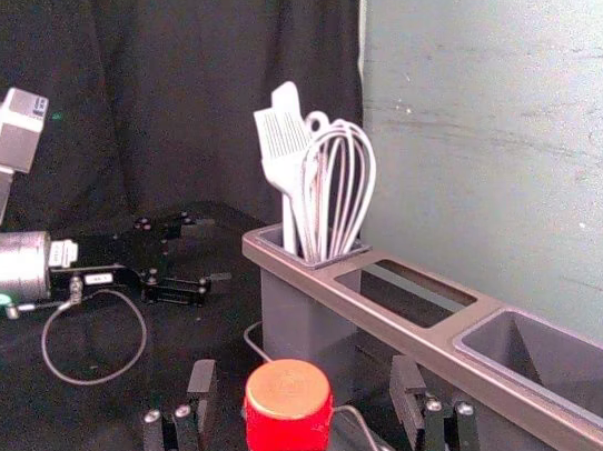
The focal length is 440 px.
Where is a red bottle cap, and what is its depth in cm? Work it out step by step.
Pixel: (288, 393)
Edges: (246, 413), (332, 409)
Size in pixels = sqrt((332 - 246)^2 + (413 - 409)^2) = 86 px
True size: about 2.8 cm
Depth = focal length * true size / size in pixels = 440 * 2.8 / 86 = 14.3 cm
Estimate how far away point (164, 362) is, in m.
0.41
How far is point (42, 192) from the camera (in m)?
0.68
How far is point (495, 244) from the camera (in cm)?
74.9
